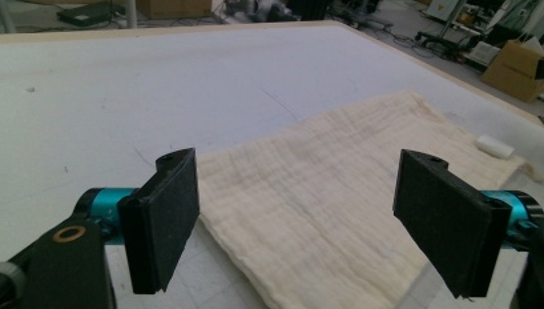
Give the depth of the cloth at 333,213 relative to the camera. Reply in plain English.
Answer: The distance between the lens and the cloth at 333,213 is 19.7 cm.
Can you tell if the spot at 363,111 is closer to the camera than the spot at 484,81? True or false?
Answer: True
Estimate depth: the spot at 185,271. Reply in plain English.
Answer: The depth of the spot at 185,271 is 14.7 cm.
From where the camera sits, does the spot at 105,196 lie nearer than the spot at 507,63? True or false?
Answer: True
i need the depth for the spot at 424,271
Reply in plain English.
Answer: The spot at 424,271 lies at roughly 17.7 cm from the camera.
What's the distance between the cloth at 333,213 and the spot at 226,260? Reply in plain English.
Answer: Going straight from the cloth at 333,213 to the spot at 226,260 covers 7.9 cm.
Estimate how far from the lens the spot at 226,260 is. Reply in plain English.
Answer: The spot at 226,260 is at a depth of 15.6 cm.
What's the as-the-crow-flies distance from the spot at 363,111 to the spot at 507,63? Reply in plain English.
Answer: The straight-line distance between the spot at 363,111 and the spot at 507,63 is 302.3 cm.
